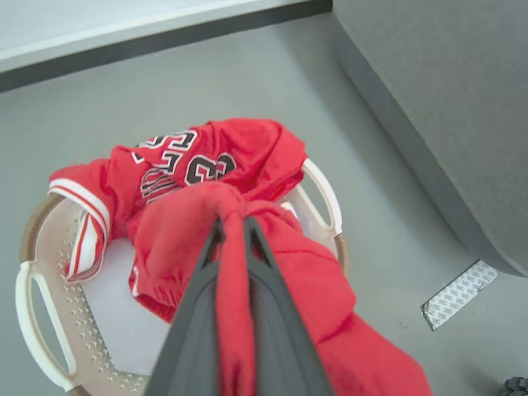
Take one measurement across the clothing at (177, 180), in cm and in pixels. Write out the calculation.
Real span ≈ 24.5 cm
Endpoints: (78, 222), (291, 133)
Span in pixels = √((291 - 78)² + (222 - 133)²) = 231 px
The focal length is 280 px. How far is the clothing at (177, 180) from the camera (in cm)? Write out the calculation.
Depth = focal length × real span / span in pixels = 280 × 24.5 / 231 = 29.7 cm
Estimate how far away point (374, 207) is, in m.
0.493
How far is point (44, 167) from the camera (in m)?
0.428
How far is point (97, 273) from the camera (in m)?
0.310
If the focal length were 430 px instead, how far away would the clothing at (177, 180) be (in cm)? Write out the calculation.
Depth = focal length × real span / span in pixels = 430 × 24.5 / 231 = 45.6 cm
